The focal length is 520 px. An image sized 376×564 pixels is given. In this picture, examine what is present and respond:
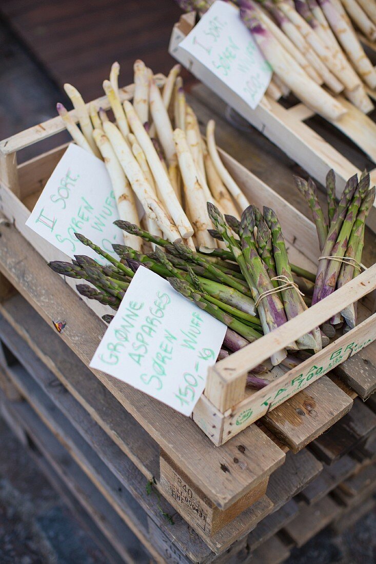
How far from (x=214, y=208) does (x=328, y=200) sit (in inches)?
20.3

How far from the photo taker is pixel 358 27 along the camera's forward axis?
2975 millimetres

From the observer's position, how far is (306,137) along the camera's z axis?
8.30 feet

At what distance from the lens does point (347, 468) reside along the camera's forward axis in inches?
106

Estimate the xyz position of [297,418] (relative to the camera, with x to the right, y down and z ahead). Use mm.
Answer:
(367, 458, 1759)

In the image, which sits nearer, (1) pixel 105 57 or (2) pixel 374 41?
(2) pixel 374 41

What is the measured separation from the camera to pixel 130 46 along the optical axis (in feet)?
15.3

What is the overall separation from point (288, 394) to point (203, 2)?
2097mm

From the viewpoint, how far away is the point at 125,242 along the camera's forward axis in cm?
214

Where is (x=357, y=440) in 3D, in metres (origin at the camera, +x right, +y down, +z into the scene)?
(0.74, 0.69, 2.29)

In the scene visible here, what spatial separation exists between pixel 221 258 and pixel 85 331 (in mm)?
604

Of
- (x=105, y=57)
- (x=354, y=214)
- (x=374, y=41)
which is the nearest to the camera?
(x=354, y=214)

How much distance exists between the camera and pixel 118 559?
2926mm

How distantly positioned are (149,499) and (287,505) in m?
0.80

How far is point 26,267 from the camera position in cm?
225

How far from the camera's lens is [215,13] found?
261cm

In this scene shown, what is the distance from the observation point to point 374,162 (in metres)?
2.57

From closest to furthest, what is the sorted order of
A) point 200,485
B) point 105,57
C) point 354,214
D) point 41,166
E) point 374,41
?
point 200,485, point 354,214, point 41,166, point 374,41, point 105,57

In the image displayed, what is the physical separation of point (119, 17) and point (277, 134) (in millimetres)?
3113

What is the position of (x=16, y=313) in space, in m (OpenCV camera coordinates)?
(-0.86, 0.16, 2.62)

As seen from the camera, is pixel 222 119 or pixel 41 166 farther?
pixel 222 119

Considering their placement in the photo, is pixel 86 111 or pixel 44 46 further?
pixel 44 46

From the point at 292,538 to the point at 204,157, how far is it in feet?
6.71
